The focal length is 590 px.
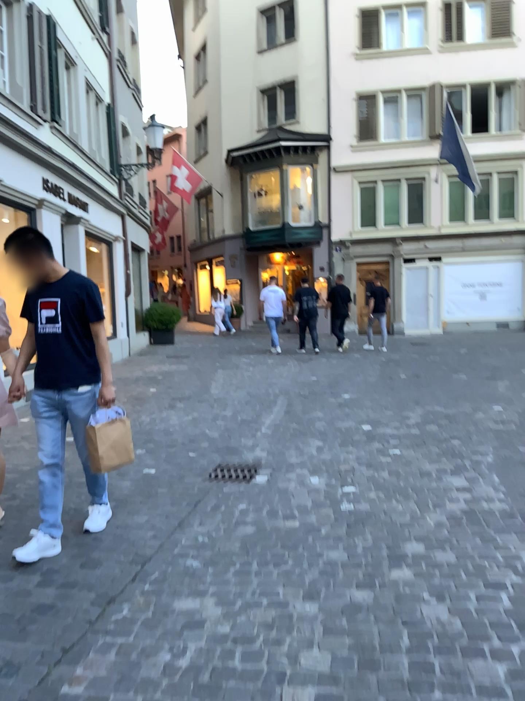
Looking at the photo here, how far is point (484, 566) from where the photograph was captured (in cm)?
273

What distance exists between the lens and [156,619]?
7.96ft

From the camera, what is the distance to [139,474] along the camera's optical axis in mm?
4465

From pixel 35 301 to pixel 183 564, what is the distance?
1588mm

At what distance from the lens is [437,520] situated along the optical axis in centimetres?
329

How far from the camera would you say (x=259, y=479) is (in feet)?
14.1

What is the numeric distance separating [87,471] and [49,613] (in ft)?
2.69

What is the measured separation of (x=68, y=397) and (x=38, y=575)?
2.96 feet

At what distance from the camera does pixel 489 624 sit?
7.41ft

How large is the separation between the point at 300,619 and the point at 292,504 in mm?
1365

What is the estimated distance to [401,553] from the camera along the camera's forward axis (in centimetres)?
291

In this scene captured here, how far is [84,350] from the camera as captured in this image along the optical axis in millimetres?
3158

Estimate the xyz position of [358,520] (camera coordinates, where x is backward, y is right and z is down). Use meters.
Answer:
(-3.37, 0.56, 1.02)

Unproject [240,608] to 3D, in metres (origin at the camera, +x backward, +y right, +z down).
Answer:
(-2.47, -0.09, 1.12)

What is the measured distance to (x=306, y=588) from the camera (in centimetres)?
261

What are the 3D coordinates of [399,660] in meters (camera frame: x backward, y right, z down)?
(-2.04, 0.48, 1.10)
